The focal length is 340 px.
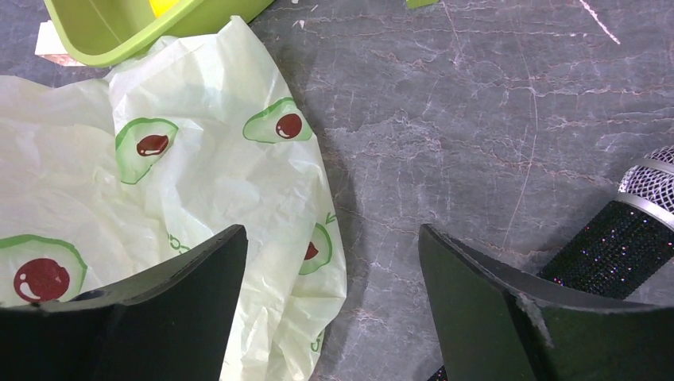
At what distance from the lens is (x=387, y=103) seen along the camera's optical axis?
0.28 meters

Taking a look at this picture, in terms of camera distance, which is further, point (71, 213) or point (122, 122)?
point (122, 122)

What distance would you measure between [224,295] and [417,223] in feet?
0.57

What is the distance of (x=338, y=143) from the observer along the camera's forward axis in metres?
0.29

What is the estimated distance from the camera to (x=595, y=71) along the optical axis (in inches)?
9.02

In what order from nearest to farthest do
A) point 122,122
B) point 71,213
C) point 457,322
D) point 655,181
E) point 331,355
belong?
1. point 457,322
2. point 655,181
3. point 71,213
4. point 122,122
5. point 331,355

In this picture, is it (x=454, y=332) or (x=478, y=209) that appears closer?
(x=454, y=332)

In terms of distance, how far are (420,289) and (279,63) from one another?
0.23 m

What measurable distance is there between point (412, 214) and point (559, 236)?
0.10 m

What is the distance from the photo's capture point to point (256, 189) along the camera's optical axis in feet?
0.77

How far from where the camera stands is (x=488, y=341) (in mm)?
83

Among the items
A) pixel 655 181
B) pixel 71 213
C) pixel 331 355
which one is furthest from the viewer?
pixel 331 355

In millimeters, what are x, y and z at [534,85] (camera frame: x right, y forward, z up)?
(141, 241, 76)

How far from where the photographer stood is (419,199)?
0.859 feet

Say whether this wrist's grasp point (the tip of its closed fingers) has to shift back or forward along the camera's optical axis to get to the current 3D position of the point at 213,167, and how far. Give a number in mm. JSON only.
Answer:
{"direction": "forward", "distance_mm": 88}

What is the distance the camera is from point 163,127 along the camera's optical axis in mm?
241

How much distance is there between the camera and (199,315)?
9.8 cm

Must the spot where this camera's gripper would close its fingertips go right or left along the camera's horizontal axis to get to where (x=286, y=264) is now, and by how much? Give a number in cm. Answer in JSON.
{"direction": "left", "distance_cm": 3.0}

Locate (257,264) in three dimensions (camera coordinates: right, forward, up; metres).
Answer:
(-0.048, 0.211, -0.045)

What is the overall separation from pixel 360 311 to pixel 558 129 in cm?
19.4

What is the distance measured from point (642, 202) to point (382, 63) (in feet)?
0.64

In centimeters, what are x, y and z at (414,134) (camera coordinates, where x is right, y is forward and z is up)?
(6.2, 26.7, 4.5)

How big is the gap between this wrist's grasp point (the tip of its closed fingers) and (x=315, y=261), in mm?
100

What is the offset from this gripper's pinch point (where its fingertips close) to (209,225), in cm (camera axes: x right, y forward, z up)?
(-7.7, 6.4, -0.4)

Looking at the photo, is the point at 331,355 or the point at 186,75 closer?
the point at 186,75

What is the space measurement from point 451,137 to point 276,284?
0.540 ft

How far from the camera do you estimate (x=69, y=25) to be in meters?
0.31
